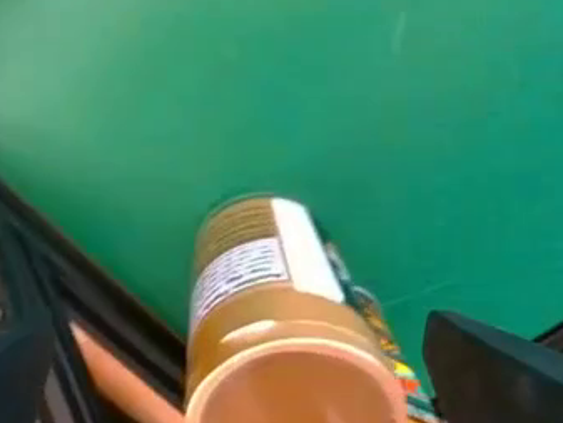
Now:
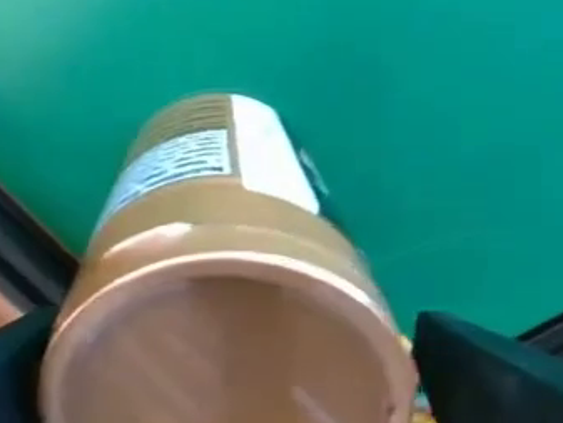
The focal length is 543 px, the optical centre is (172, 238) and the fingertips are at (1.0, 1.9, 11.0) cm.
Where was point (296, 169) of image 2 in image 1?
[326, 267]
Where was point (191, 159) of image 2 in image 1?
[258, 266]
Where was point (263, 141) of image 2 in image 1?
[301, 246]
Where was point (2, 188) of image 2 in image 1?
[109, 276]
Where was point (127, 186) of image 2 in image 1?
[217, 284]
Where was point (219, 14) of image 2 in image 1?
[260, 141]
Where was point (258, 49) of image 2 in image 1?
[289, 163]
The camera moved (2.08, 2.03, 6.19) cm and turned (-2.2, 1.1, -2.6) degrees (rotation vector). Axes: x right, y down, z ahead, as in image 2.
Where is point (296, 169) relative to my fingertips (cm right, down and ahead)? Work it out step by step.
In image 1: (326, 267)
Lens distortion: small
Corrected for the turn = (326, 267) rotated by (2.2, -1.1, 2.6) degrees = (314, 253)
Shift in y = 253 - 169 = 84 px
Pixels from centre = 253 - 238 = 15 px
Depth = (focal length × move down - pixels from centre × move ahead) / shift = (543 × 2.03 - 15 × 6.19) / 84 = (1102.29 - 92.85) / 84 = 1009.44 / 84 = 12.0 cm
Right of the camera = (x - centre x) × depth / focal length = (296 - 172) × 12.0 / 543 = 2.7 cm
Down from the camera = (y - centre y) × depth / focal length = (169 - 238) × 12.0 / 543 = -1.5 cm
From the fingertips = (right, down, depth) - fingertips = (2.7, -1.5, 12.0) - (1.0, 1.9, 11.0) = (1.7, -3.4, 1.0) cm
Between the fingers? no
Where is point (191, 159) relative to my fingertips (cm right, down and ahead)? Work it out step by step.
In image 1: (258, 266)
Lens distortion: small
Corrected for the turn = (258, 266) rotated by (2.2, -1.1, 2.6) degrees = (246, 249)
Shift in y = 249 - 159 = 90 px
Pixels from centre = 249 - 238 = 11 px
Depth = (focal length × move down - pixels from centre × move ahead) / shift = (543 × 2.03 - 11 × 6.19) / 90 = (1102.29 - 68.09) / 90 = 1034.2 / 90 = 11.5 cm
Right of the camera = (x - centre x) × depth / focal length = (191 - 172) × 11.5 / 543 = 0.4 cm
Down from the camera = (y - centre y) × depth / focal length = (159 - 238) × 11.5 / 543 = -1.7 cm
From the fingertips = (right, down, depth) - fingertips = (0.4, -1.7, 11.5) - (1.0, 1.9, 11.0) = (-0.6, -3.6, 0.5) cm
Between the fingers? no
